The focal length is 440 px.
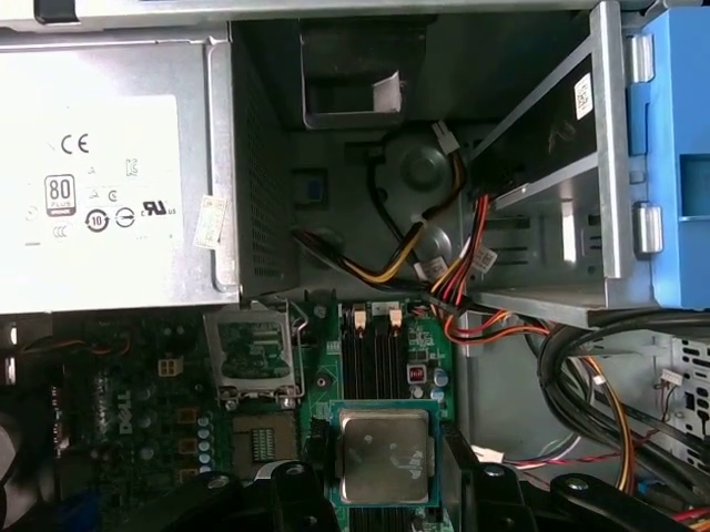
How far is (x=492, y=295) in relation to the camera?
22.3cm

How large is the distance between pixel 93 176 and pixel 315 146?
0.17 metres

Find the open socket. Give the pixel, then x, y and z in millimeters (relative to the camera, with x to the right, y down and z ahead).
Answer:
[263,440], at (-56, 102, 265)

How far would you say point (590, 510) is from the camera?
0.303 feet

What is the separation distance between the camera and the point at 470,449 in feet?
0.42

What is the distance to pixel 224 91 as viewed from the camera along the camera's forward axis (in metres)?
0.13

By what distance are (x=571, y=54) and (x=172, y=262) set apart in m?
0.14

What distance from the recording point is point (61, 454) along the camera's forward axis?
25.8 centimetres

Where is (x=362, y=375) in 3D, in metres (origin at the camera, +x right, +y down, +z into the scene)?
(0.004, 0.062, 0.263)

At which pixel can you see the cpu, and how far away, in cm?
(385, 452), 14.5 cm

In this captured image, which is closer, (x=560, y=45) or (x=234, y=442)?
(x=560, y=45)

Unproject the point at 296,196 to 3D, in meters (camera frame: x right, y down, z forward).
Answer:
(-0.037, -0.047, 0.275)

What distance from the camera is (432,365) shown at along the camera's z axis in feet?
0.88

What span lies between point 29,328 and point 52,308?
140 millimetres

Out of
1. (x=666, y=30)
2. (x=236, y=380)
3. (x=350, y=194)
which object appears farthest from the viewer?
(x=350, y=194)

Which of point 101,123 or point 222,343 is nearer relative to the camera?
point 101,123

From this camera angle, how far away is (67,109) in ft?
0.41

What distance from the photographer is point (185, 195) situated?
0.414ft

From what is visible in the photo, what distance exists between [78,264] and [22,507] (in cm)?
15.7
